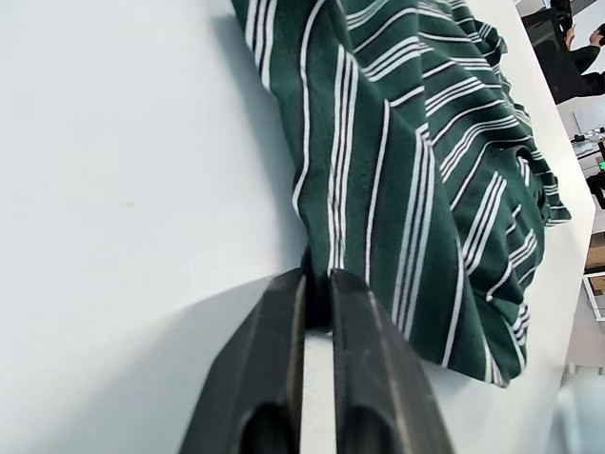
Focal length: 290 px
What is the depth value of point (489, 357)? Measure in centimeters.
13.4 centimeters
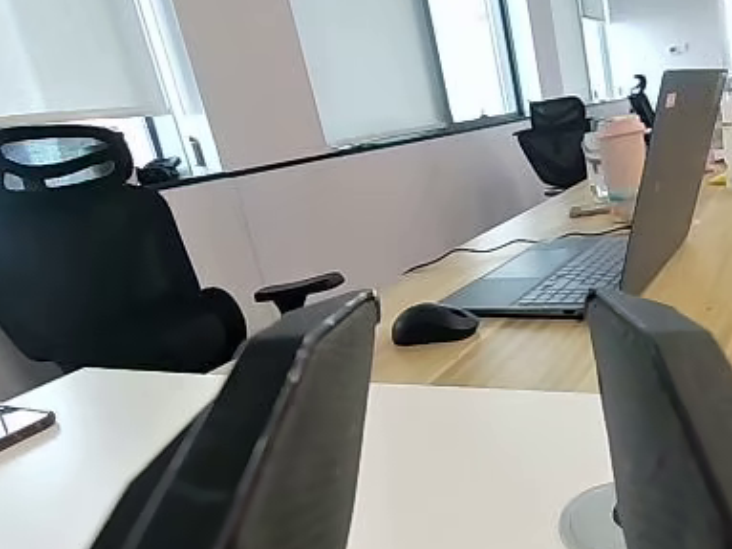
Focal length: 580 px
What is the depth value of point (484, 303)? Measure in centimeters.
67.1 centimeters
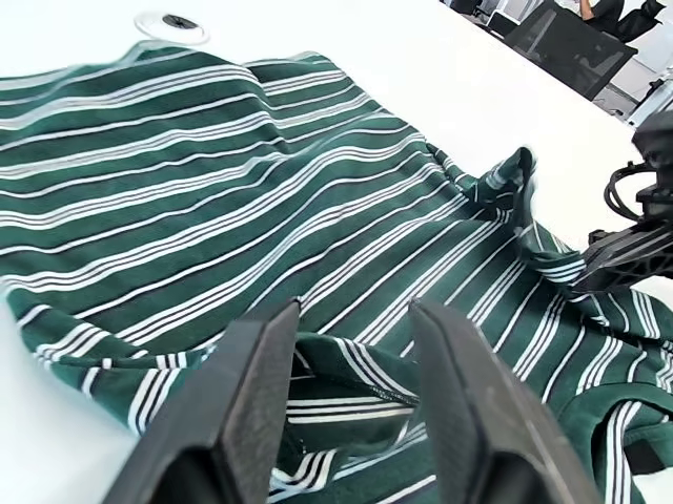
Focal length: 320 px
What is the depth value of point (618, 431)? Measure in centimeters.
16.6 centimeters
